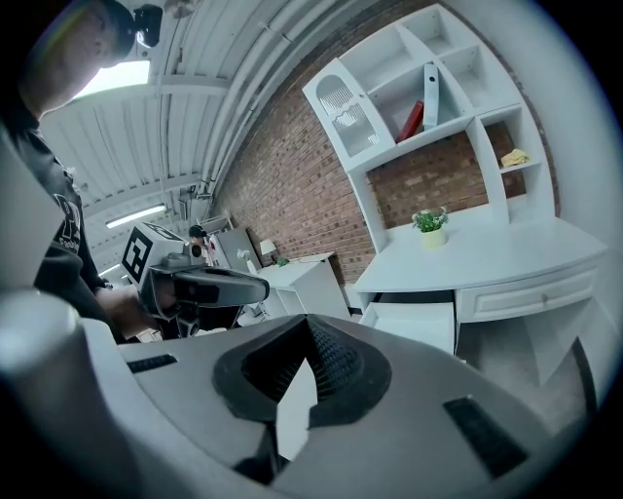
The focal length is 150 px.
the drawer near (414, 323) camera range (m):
0.485
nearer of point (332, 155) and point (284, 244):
point (332, 155)
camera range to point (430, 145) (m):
0.638
